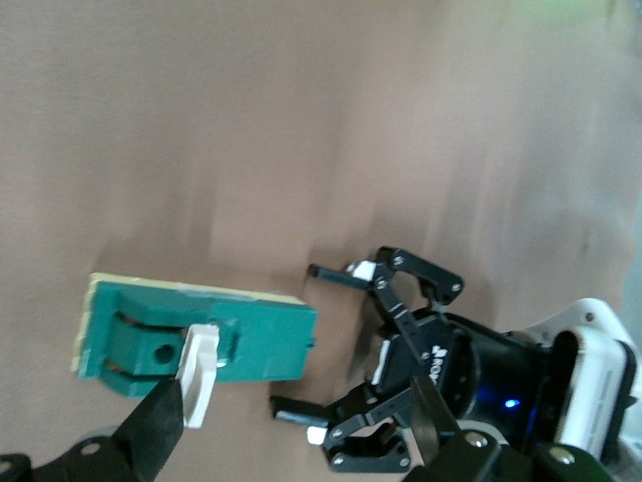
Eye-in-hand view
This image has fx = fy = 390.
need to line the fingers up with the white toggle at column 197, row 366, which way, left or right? left
